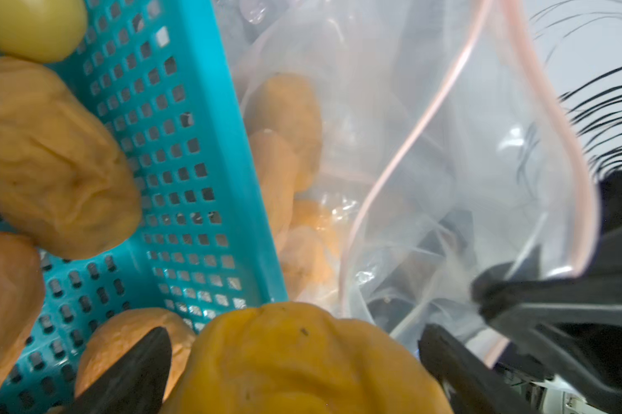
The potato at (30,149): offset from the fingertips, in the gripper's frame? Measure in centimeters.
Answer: It's 10.0 cm left, 5.1 cm up and 3.8 cm forward in the gripper's frame.
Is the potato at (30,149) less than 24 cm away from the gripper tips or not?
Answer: yes
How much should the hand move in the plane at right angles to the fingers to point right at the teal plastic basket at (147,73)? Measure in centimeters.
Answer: Slide 6.5 cm left and 7.3 cm up.
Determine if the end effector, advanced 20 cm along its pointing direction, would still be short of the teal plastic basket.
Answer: no
